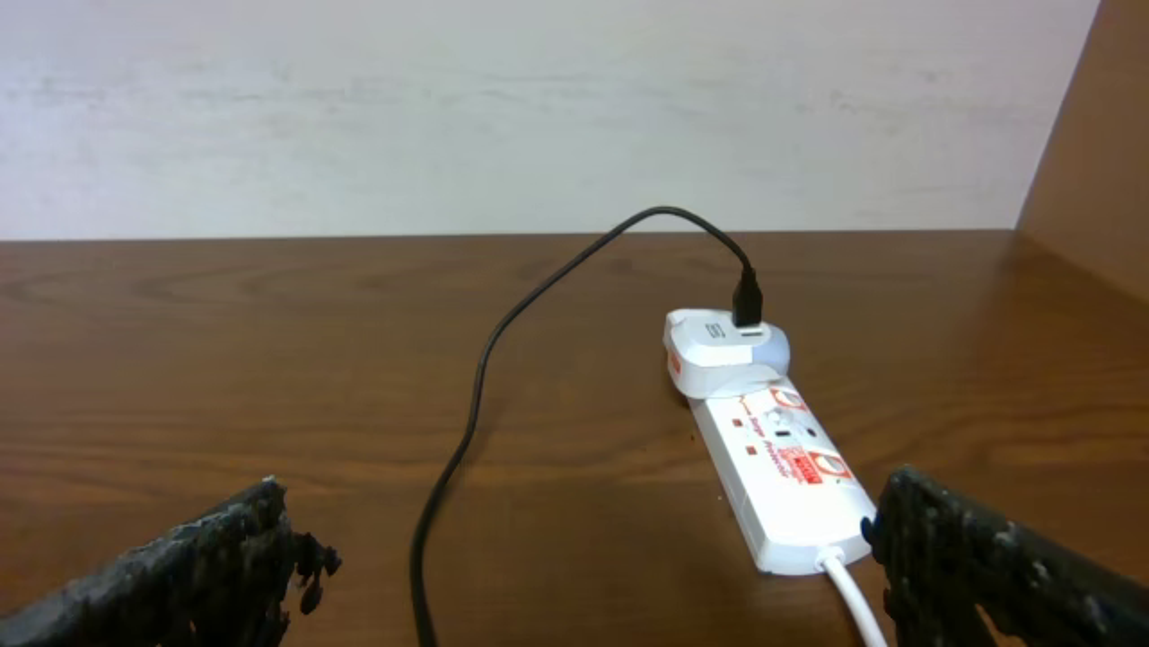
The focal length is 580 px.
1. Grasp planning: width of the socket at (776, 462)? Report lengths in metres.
~0.065 metres
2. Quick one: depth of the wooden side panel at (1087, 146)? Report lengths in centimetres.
~56.3 centimetres
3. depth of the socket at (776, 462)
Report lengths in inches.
~12.0 inches
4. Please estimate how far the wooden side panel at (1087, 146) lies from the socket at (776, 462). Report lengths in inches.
~21.0 inches
